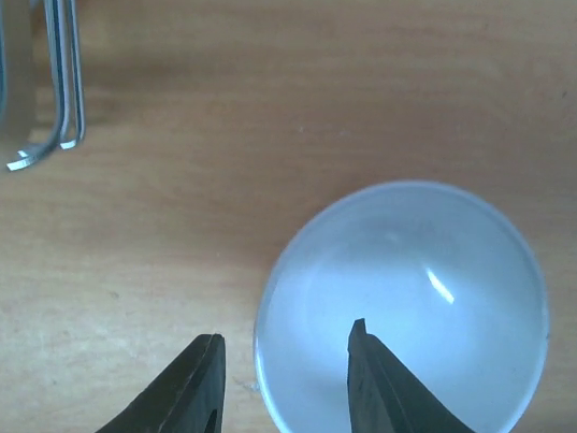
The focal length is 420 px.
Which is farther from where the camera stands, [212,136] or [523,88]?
[523,88]

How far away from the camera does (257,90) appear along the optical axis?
18.7 centimetres

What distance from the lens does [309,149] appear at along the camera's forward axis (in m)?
0.19

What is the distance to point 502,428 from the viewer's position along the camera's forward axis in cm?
15.8

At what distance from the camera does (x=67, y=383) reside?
0.18 metres

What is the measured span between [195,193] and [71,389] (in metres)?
0.10

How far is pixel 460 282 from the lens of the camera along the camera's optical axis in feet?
0.59

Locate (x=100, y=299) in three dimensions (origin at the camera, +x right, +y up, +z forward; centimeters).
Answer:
(-8.2, -3.6, 18.2)

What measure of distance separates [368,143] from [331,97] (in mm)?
27

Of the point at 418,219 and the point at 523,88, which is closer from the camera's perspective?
the point at 418,219

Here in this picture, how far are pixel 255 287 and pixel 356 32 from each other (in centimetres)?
12.6

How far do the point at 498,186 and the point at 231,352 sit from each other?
152mm

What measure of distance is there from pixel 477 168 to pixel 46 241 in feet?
0.66

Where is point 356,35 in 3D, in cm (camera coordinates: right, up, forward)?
(3.1, 8.3, 19.3)

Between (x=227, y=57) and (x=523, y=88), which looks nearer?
(x=227, y=57)

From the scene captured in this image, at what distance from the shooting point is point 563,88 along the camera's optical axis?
0.695 ft

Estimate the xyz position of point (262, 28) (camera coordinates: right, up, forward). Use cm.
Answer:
(-1.1, 8.4, 18.6)

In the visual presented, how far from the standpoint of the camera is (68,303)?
18.0 centimetres

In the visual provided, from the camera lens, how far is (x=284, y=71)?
0.19m

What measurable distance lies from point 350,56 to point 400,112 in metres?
0.04

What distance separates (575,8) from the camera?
21.0 cm
